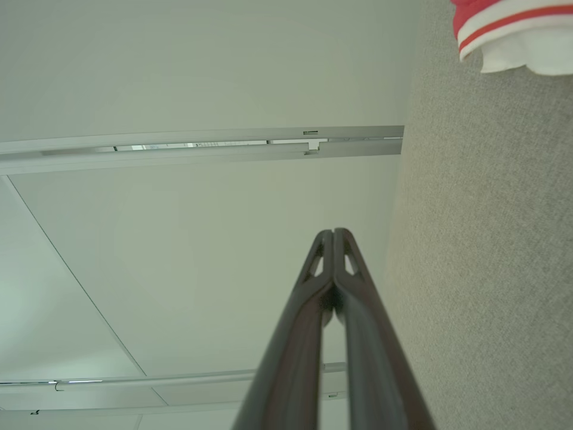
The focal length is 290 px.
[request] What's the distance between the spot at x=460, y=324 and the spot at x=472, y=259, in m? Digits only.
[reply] 0.063
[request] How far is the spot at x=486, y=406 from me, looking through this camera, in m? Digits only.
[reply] 0.199
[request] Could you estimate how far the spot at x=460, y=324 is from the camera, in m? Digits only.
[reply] 0.231
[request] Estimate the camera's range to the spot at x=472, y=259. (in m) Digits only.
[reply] 0.208
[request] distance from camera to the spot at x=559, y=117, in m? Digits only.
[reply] 0.127
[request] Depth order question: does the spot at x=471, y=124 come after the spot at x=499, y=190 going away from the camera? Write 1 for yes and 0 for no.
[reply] 1
